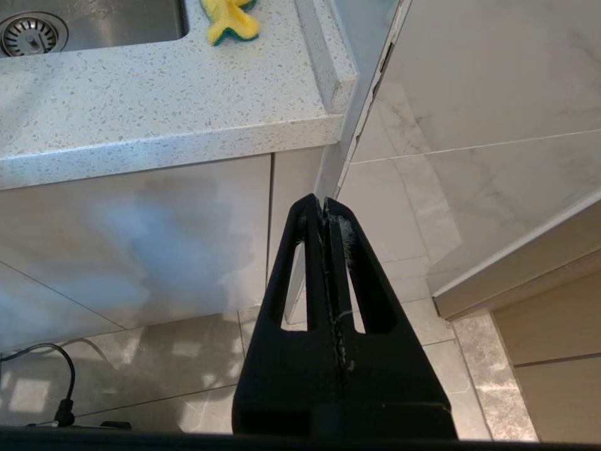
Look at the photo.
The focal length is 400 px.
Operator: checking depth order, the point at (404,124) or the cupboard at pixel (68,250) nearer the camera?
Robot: The point at (404,124) is in front.
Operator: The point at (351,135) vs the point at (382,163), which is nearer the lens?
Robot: Looks like the point at (351,135).
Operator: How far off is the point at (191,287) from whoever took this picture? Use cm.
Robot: The camera is 71.2 cm from the point at (191,287).
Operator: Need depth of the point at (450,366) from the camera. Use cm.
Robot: Looks like 90.9 cm.
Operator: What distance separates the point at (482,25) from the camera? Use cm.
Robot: Roughly 23.0 cm from the viewpoint.
